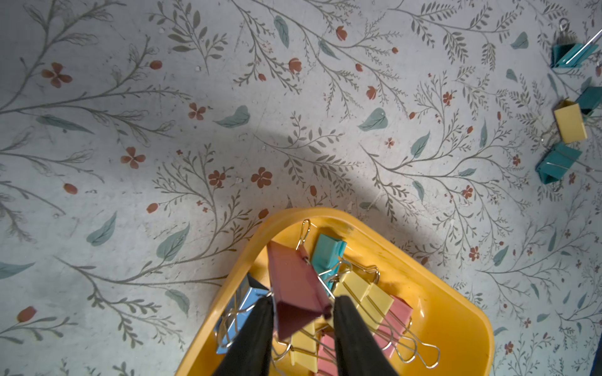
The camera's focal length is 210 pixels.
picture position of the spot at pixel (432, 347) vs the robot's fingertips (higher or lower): lower
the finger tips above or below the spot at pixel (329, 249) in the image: below
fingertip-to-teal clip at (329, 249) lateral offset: 25 mm right
